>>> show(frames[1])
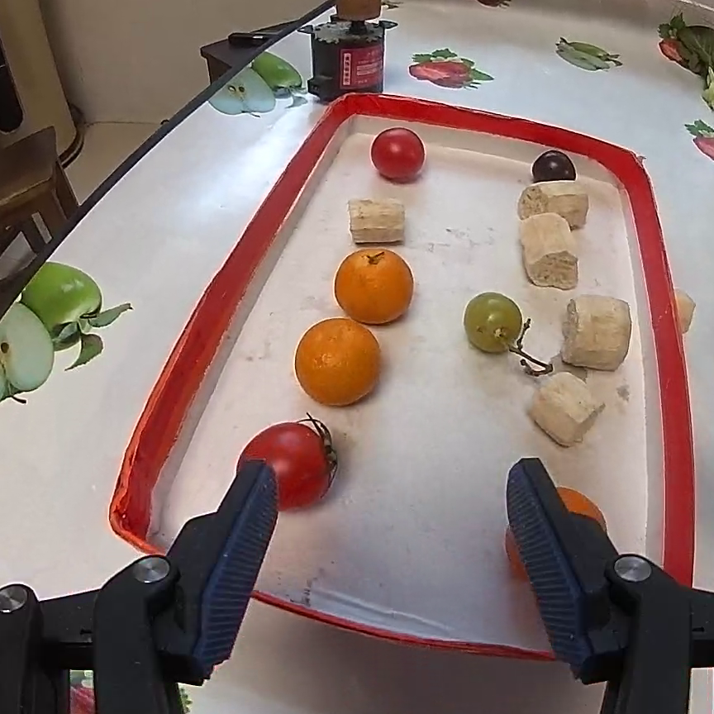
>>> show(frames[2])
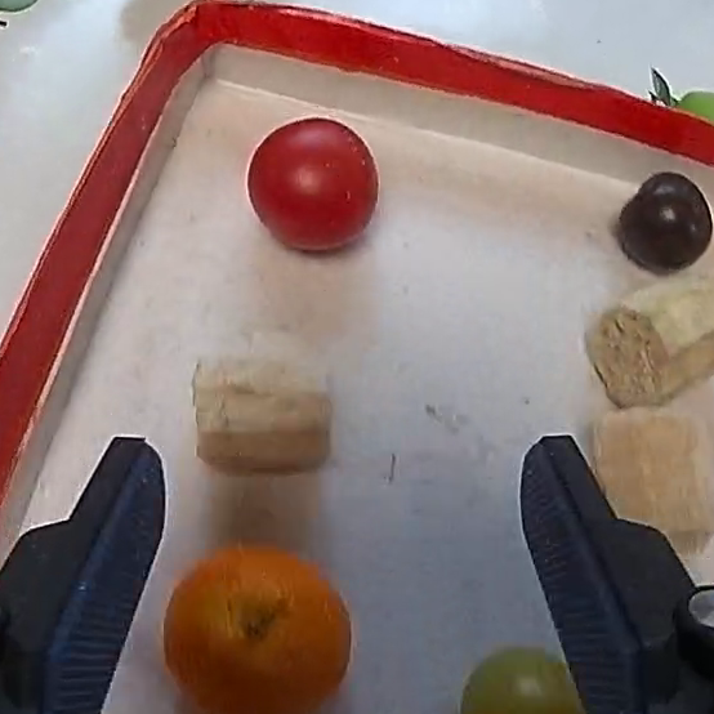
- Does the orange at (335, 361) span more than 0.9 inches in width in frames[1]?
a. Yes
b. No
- a
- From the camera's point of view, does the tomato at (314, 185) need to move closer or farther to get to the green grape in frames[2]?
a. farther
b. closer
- b
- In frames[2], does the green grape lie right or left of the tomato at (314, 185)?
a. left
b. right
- b
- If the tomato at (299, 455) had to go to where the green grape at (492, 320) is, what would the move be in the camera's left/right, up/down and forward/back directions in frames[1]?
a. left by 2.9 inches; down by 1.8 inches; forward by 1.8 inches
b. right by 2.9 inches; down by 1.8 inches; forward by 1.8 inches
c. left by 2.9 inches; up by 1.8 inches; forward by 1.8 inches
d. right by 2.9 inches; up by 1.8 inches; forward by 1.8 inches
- d
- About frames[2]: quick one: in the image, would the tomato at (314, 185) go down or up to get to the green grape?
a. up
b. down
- b
